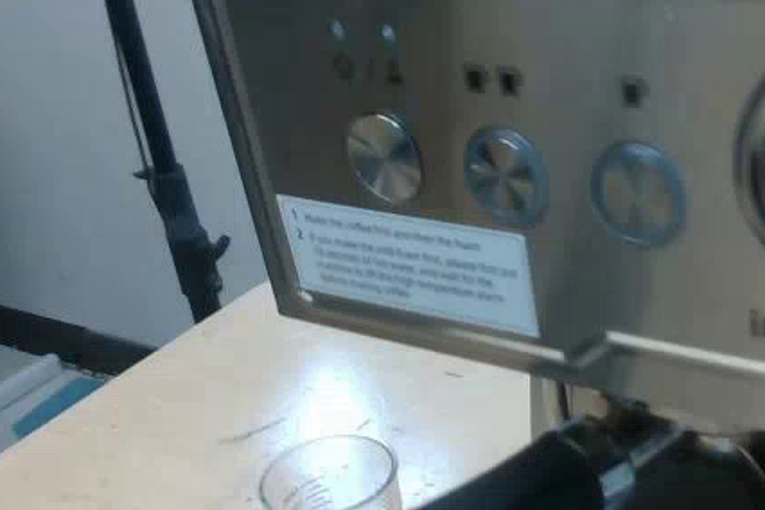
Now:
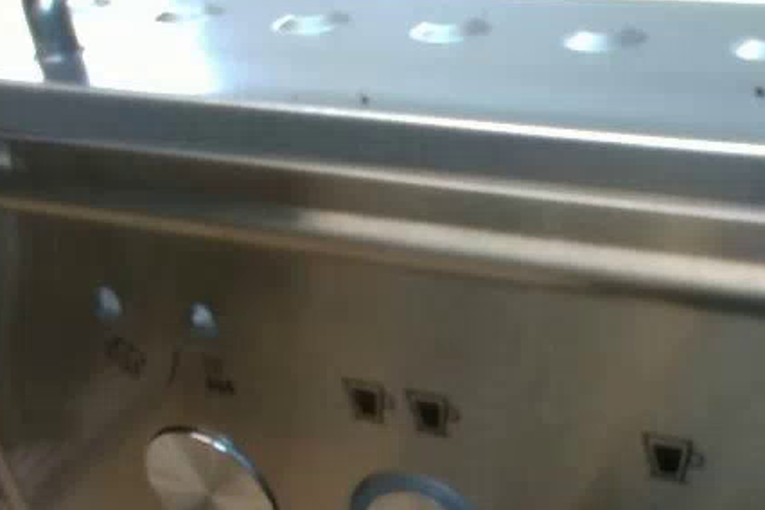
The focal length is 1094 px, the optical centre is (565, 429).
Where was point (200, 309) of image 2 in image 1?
[387, 27]
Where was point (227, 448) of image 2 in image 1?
[397, 123]
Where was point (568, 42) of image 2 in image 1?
out of view
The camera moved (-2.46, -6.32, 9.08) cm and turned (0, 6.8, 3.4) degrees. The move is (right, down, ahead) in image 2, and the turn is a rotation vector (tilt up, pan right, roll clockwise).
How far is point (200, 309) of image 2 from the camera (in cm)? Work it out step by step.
Same point in image 1: (387, 27)
Lens distortion: small
Corrected for the turn = (387, 27) rotated by (0, -6.8, -3.4) degrees = (226, 31)
Shift in y = 31 - 309 = -278 px
Pixels from centre = 31 - 429 = -398 px
Depth = (focal length * move down - pixels from centre * move ahead) / shift = (1094 * (-6.32) - (-398) * 9.08) / (-278) = (-6914.08 - (-3613.84)) / (-278) = -3300.24 / (-278) = 11.9 cm
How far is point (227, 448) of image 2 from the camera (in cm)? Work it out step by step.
Same point in image 1: (397, 123)
Lens distortion: small
Corrected for the turn = (397, 123) rotated by (0, -6.8, -3.4) degrees = (242, 129)
Shift in y = 129 - 448 = -319 px
Pixels from centre = 129 - 429 = -300 px
Depth = (focal length * move down - pixels from centre * move ahead) / shift = (1094 * (-6.32) - (-300) * 9.08) / (-319) = (-6914.08 - (-2724)) / (-319) = -4190.08 / (-319) = 13.1 cm
